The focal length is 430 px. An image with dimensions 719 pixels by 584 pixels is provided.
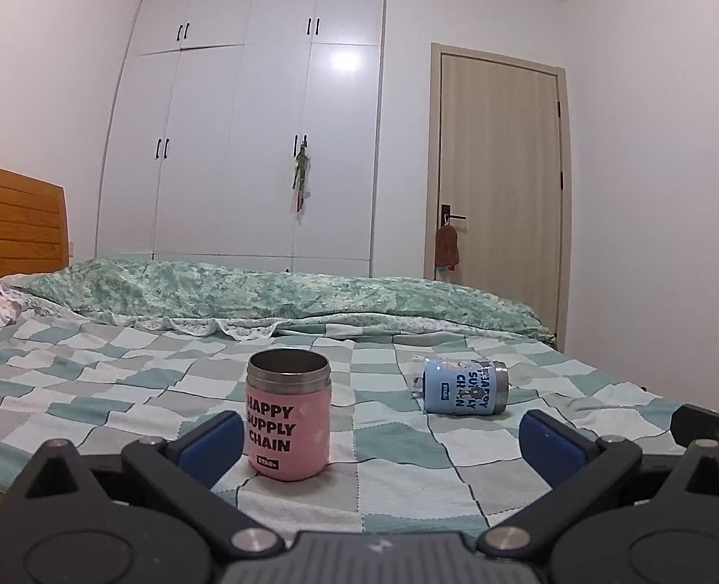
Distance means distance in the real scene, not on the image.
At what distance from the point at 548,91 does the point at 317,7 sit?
1.567 metres

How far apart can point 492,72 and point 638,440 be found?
254.9cm

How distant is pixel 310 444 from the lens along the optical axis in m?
0.375

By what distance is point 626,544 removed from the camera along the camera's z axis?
0.161 ft

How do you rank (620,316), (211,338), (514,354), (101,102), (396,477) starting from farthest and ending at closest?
(101,102) → (620,316) → (211,338) → (514,354) → (396,477)

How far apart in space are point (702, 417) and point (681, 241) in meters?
1.845

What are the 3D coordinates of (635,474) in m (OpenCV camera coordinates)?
(0.063, 0.041, 0.078)

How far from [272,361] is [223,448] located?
0.994ft

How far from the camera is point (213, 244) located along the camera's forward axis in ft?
7.727

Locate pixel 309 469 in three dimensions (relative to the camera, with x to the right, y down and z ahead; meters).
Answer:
(-0.048, 0.164, 0.377)

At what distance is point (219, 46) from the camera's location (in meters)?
2.302

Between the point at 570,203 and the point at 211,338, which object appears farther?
the point at 570,203

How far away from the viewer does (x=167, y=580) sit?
0.154 feet

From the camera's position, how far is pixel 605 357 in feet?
6.659

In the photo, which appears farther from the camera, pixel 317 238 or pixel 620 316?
pixel 317 238

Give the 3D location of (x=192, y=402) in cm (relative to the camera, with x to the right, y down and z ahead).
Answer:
(-23.4, 15.1, 55.6)

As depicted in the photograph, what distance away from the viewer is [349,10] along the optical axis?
232.3 cm

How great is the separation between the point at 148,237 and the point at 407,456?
236.8 cm

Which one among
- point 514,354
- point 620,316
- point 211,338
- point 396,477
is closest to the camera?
point 396,477

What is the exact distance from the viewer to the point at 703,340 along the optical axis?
4.327 ft

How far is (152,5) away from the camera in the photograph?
2262mm

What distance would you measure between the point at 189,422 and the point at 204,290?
91.0 cm

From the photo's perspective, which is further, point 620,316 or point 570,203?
point 570,203
